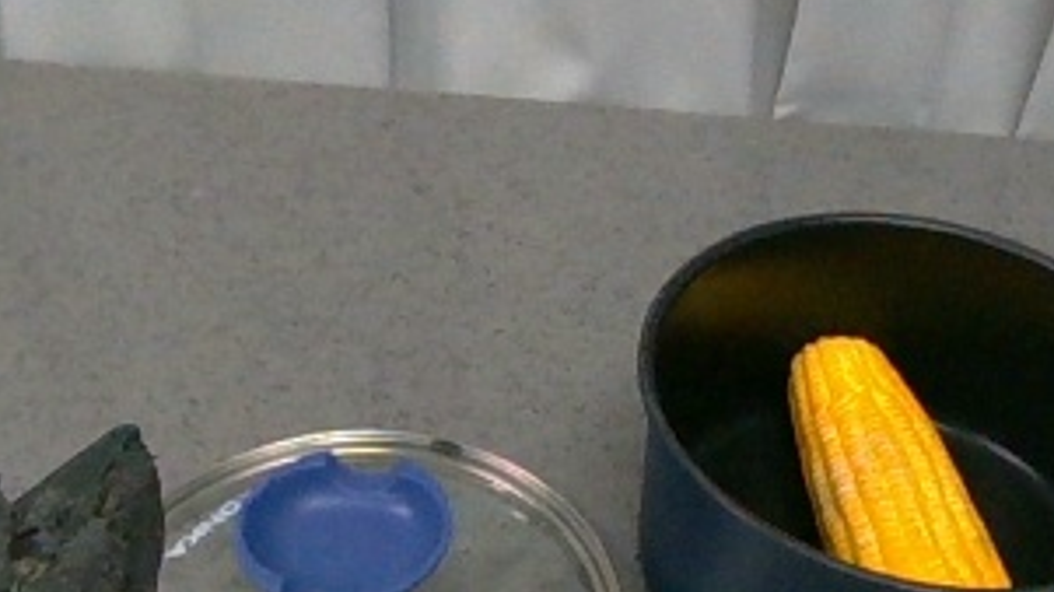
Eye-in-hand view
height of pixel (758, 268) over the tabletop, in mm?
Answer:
76 millimeters
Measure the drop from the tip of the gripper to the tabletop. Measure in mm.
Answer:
278 millimeters
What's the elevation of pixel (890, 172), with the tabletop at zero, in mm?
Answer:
0 millimeters
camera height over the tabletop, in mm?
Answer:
350 millimeters
